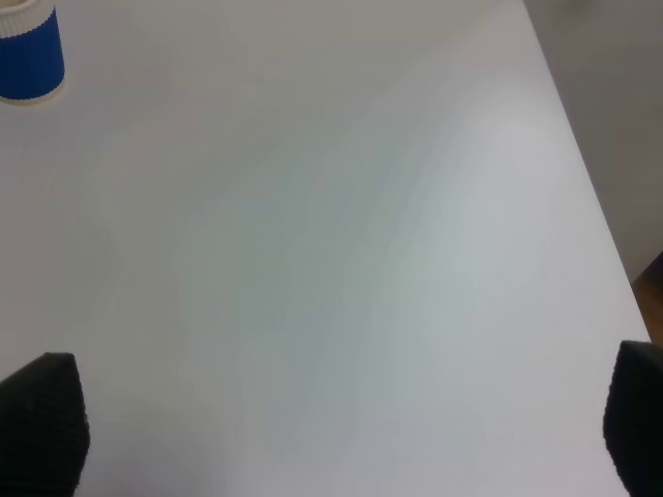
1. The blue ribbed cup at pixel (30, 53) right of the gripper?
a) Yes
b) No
b)
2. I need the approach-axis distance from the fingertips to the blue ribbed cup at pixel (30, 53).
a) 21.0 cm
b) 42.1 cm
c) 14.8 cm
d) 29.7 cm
d)
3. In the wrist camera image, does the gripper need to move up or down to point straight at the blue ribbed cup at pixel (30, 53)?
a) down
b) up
b)
